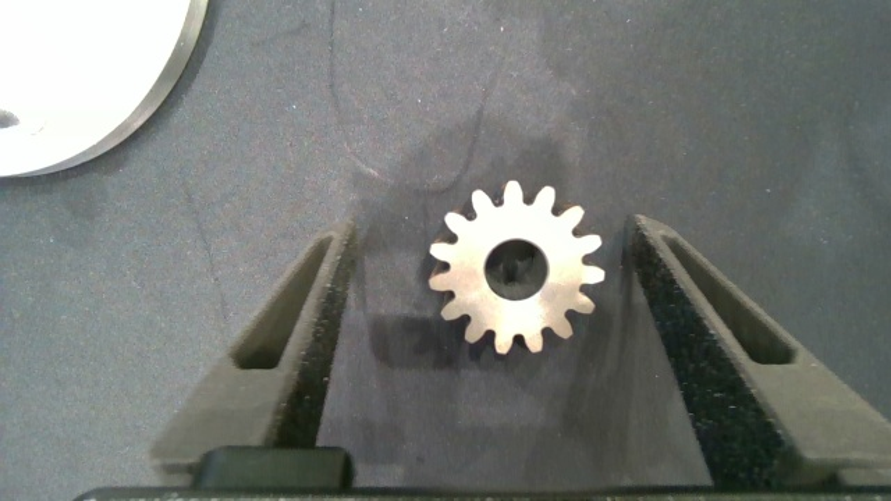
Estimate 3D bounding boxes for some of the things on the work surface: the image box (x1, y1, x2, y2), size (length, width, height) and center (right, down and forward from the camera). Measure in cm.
small metal gear: [429, 181, 604, 353]; [3.9, 3.9, 2.4]; [1.7, 0.3, 11.9] cm

